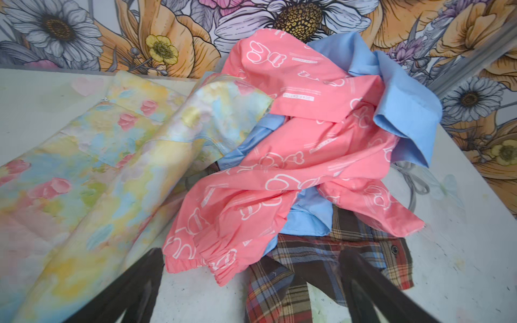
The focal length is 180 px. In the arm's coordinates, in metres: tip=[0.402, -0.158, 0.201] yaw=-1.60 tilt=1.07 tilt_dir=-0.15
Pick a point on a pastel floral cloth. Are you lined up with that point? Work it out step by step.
Pastel floral cloth: pixel (85, 190)
Where the gripper would land if lowered vertically: (225, 274)
Offset right in the image ~ -0.194 m
Offset up in the image ~ 0.093 m
Image right, in the arm's axes = (cos(yaw), sin(yaw)) = (cos(-1.60), sin(-1.60)) = (-0.029, -1.000)
Image up, in the arm's axes = (-sin(yaw), cos(yaw)) = (1.000, -0.029)
Move = offset right * image right + offset up * image up = -0.194 * (-0.029, -1.000) + 0.093 * (1.000, -0.029) = (0.099, 0.191) m
Target = tip + move = (0.402, -0.158) + (0.099, 0.191) = (0.501, 0.033) m
Distance to move = sqrt(0.099**2 + 0.191**2) = 0.215 m
Lined up (within 0.02 m)? 0.215 >= 0.02, so no
